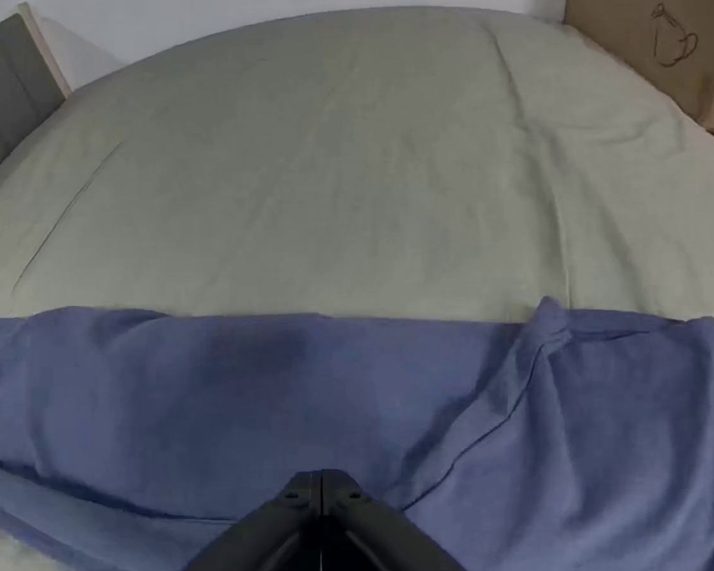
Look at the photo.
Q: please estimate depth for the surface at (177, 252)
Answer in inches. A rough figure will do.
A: ~10 inches.
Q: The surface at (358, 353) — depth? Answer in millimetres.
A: ~173 millimetres.
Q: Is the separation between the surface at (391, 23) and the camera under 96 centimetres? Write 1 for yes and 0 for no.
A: 1
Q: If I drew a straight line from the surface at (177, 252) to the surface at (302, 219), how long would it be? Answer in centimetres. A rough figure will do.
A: ~10 centimetres.
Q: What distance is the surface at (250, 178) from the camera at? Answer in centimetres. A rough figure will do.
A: ~30 centimetres.
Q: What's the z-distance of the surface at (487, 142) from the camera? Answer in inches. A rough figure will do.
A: ~12 inches.
